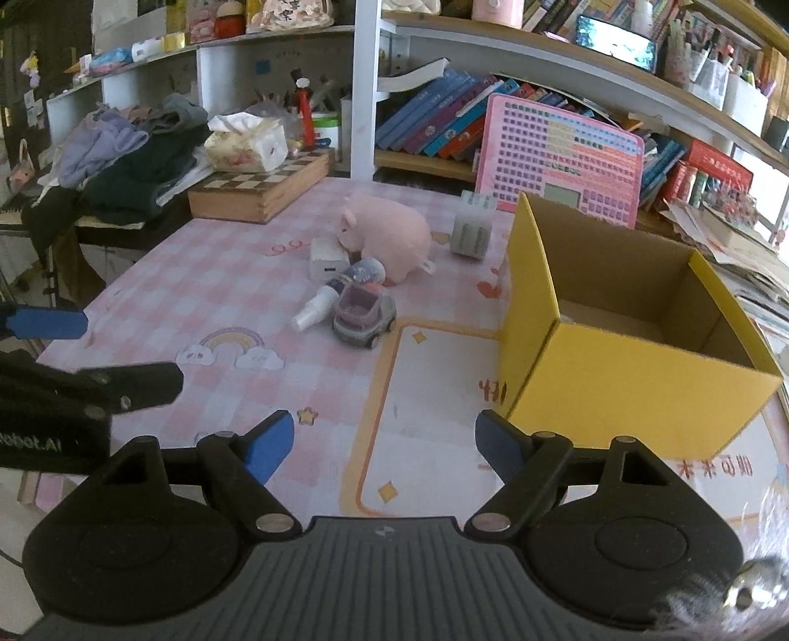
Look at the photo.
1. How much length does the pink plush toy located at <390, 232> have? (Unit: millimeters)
It measures roughly 102 millimeters.
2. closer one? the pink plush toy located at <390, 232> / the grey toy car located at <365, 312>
The closer one is the grey toy car.
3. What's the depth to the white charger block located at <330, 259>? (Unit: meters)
Around 0.392 meters.
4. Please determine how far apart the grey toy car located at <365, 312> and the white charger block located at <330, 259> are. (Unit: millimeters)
105 millimeters or so.
